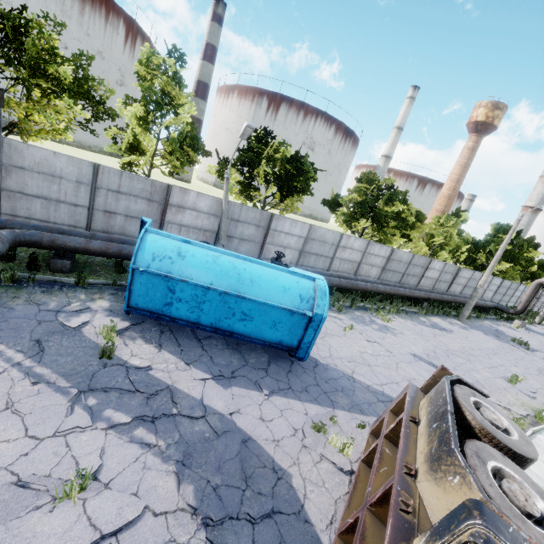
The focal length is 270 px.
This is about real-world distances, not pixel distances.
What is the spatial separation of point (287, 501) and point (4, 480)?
4335mm

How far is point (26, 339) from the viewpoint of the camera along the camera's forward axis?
635 centimetres

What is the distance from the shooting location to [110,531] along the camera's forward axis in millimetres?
3672

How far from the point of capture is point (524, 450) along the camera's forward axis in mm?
3873

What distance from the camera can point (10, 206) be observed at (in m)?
10.5

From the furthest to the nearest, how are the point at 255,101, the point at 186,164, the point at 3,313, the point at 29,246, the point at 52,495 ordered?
the point at 255,101 → the point at 186,164 → the point at 29,246 → the point at 3,313 → the point at 52,495

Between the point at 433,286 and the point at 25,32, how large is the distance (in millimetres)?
32215

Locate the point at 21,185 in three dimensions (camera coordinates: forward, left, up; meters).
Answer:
(10.38, 9.55, 3.29)

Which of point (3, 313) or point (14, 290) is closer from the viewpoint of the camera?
point (3, 313)

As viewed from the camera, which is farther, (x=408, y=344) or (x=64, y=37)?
(x=64, y=37)

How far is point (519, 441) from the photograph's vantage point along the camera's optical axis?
404cm

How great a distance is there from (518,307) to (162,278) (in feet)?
114

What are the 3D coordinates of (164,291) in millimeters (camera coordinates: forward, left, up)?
(7543, 2982, -554)

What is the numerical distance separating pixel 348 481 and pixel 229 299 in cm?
496

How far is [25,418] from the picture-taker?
15.5 ft

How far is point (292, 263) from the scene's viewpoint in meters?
18.0

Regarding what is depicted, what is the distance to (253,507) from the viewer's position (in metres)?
4.52

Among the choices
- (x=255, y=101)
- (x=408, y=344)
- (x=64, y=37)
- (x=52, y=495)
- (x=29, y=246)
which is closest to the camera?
(x=52, y=495)

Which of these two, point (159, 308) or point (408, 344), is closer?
point (159, 308)

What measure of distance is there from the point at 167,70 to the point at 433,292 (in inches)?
997

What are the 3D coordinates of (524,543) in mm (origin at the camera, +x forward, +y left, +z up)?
(2107, -1953, -2104)

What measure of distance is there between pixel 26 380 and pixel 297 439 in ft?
18.8

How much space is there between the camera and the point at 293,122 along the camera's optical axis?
79.4 metres
